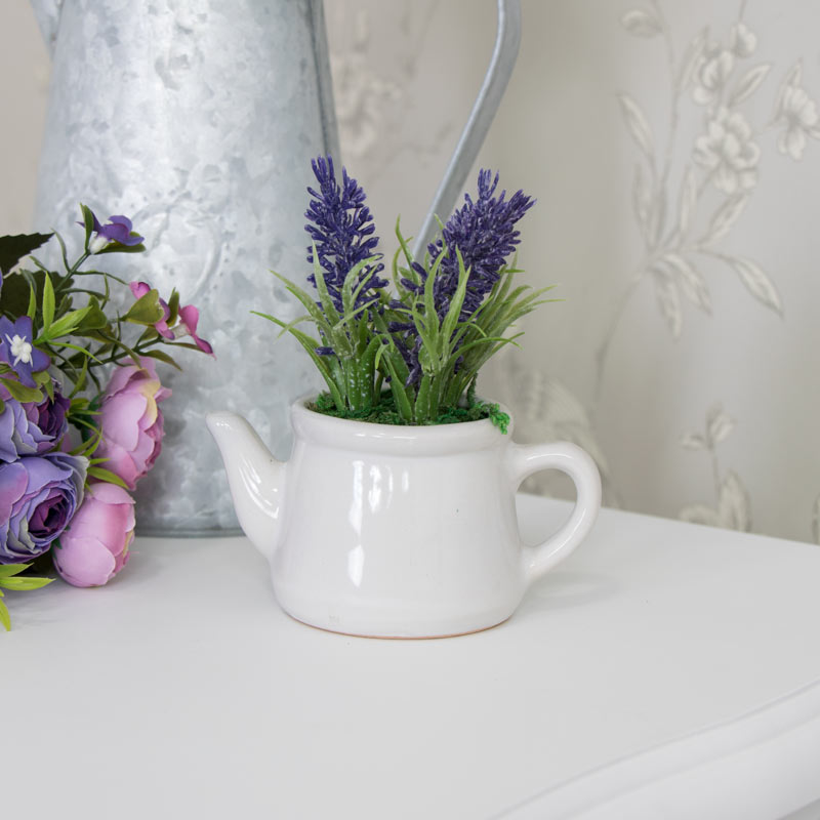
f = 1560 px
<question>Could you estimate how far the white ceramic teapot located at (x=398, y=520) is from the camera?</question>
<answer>The white ceramic teapot located at (x=398, y=520) sits about 54.9 centimeters away.</answer>
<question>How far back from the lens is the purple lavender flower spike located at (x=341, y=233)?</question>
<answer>55.3 centimeters, roughly.</answer>
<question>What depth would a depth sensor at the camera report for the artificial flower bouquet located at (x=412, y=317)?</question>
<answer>Estimated at 55.4 centimeters.</answer>
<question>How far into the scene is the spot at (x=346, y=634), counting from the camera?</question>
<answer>56.3 centimeters.</answer>
